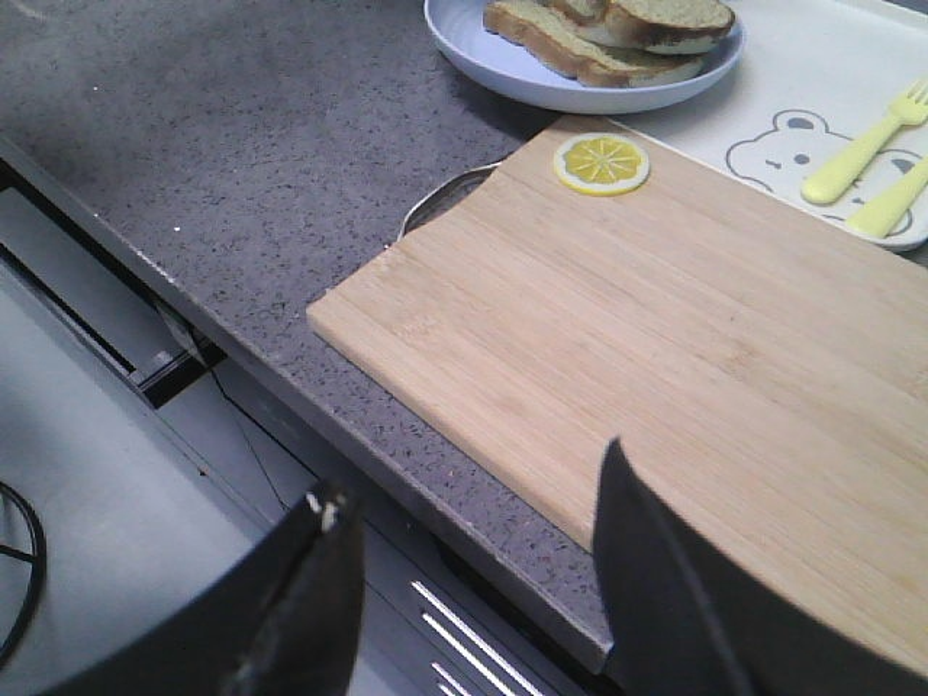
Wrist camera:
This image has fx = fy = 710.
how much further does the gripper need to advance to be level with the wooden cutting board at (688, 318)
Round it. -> ~0.25 m
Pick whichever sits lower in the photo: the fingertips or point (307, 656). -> Point (307, 656)
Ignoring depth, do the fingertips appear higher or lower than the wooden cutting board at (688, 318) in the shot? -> Lower
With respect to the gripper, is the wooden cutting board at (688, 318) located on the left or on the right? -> Right
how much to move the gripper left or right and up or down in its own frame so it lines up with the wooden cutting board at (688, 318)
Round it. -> Right by 0.11 m / down by 0.05 m
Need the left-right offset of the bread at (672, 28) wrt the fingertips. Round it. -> Right by 0.13 m
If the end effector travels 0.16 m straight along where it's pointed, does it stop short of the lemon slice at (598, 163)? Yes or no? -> Yes
